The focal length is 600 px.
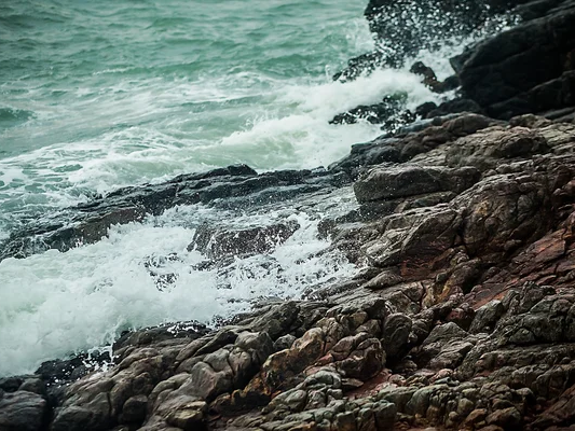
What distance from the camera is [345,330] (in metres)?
9.16

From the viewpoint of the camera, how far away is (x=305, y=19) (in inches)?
1530

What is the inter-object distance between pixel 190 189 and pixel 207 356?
824cm

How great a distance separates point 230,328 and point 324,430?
306 cm

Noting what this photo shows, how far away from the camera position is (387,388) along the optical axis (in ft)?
25.9

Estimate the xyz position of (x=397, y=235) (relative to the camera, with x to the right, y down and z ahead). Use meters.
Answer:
(2.07, 0.38, 11.40)

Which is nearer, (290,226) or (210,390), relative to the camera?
(210,390)

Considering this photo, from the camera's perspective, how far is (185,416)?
27.2 ft

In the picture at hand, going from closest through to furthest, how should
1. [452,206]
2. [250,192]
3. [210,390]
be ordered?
[210,390], [452,206], [250,192]

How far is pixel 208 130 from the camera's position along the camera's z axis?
2399cm

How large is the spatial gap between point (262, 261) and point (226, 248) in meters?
1.16

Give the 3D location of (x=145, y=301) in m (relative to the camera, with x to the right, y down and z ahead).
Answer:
(-2.91, 1.75, 12.25)

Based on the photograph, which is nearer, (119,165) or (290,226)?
(290,226)

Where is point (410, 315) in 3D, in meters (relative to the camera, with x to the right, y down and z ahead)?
(1.97, 1.60, 9.71)

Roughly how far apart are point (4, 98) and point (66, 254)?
47.9ft

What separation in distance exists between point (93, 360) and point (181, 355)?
7.37 feet

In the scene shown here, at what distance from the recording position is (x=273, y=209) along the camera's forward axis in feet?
50.3

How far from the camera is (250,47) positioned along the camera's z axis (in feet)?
111

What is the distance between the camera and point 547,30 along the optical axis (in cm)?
1974

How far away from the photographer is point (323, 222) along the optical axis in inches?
546

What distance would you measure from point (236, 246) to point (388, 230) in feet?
12.0

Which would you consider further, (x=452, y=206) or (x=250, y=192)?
(x=250, y=192)

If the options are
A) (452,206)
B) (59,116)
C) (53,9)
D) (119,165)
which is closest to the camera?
(452,206)
